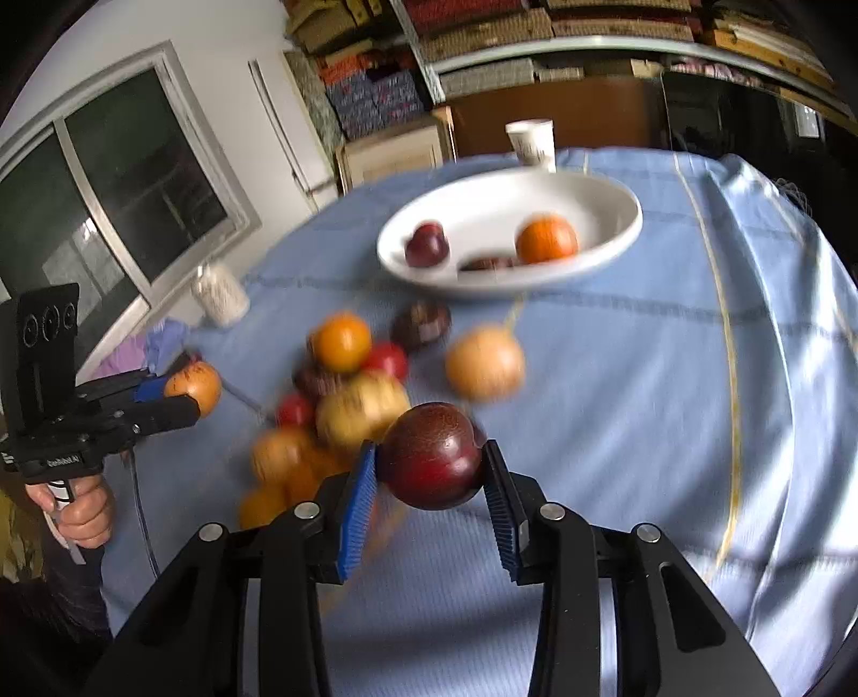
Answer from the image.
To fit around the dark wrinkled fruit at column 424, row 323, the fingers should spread 45 mm.
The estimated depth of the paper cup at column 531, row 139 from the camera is 378 mm.
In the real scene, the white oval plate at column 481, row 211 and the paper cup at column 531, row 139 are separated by 164 mm, point to point.
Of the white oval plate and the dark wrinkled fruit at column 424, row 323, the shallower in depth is the dark wrinkled fruit.
